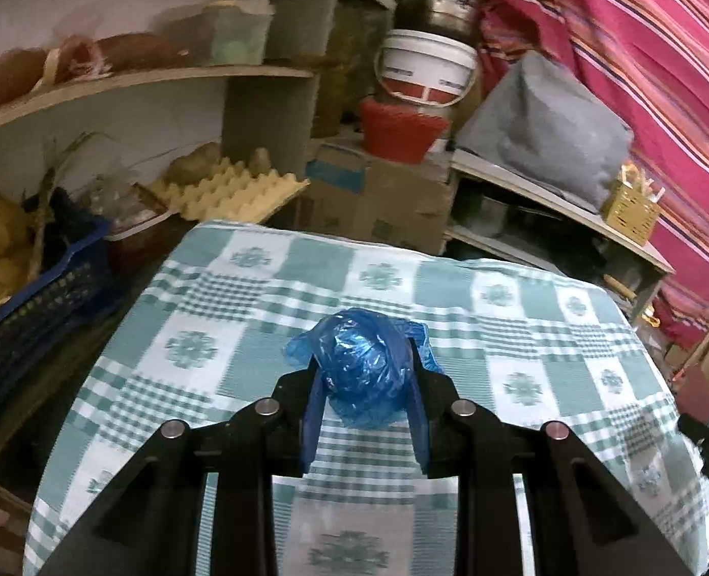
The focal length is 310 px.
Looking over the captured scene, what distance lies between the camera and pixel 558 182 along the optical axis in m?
0.70

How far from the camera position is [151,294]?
0.929 ft

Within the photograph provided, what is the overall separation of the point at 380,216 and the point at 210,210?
0.38 m

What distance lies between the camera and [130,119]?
1.418 ft

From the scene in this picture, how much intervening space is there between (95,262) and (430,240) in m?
0.63

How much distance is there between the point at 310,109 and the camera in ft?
2.00

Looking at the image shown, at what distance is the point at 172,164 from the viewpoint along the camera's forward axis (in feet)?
1.78

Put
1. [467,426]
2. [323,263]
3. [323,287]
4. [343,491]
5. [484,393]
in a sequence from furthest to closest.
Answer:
[323,263] > [323,287] > [484,393] > [343,491] > [467,426]

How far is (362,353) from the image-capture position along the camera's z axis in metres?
0.10

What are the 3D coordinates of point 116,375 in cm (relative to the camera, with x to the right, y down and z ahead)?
(-20.2, 7.7, 20.2)

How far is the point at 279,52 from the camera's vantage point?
0.54 m

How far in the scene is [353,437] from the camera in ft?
0.71

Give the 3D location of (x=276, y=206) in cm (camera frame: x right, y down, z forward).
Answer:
(-15.4, -15.9, 59.2)

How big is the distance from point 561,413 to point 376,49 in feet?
3.49

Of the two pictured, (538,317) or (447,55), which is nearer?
(538,317)

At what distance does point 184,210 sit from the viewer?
0.53 meters

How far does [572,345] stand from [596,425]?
0.12m

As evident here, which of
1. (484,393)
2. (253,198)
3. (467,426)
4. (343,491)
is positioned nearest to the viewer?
(467,426)

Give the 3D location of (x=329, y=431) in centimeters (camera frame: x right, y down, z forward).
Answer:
(-1.9, 10.7, 21.6)

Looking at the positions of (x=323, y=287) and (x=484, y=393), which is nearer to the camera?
(x=484, y=393)

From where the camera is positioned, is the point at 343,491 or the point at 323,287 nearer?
the point at 343,491

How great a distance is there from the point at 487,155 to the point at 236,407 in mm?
921

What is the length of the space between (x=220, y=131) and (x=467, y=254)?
77.3cm
